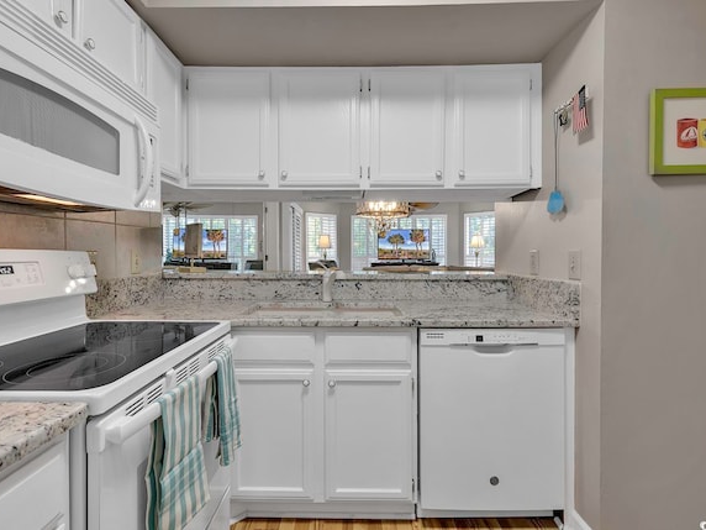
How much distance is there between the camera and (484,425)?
1692 mm

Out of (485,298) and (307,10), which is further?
(485,298)

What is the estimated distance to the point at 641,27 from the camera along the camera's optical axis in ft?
4.98

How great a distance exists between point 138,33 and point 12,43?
968 mm

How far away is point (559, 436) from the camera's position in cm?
170

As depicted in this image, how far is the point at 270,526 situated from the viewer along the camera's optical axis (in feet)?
5.60

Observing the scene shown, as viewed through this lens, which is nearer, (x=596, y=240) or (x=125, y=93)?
(x=125, y=93)

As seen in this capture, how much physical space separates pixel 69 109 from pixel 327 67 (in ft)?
4.35

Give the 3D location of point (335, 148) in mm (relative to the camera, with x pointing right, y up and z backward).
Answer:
(-92, 586, -2027)

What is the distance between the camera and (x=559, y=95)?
184 cm

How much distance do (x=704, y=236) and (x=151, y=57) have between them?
2.31 meters

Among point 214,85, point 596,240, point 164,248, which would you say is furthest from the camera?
point 164,248

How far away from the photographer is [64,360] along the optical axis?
3.38 ft

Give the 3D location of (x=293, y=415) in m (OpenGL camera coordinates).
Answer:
(-0.26, -0.64, -1.70)

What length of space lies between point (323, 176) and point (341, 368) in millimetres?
951

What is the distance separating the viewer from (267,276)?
2286mm

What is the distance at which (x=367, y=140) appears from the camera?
2.02 m

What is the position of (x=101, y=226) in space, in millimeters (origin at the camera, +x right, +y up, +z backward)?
(-1103, 168, -1732)

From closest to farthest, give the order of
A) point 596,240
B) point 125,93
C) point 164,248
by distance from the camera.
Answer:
point 125,93, point 596,240, point 164,248

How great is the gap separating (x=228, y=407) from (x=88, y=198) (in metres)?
0.79

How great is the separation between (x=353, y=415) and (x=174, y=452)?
87 cm

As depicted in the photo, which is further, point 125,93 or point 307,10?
point 307,10

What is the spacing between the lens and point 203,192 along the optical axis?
214 cm
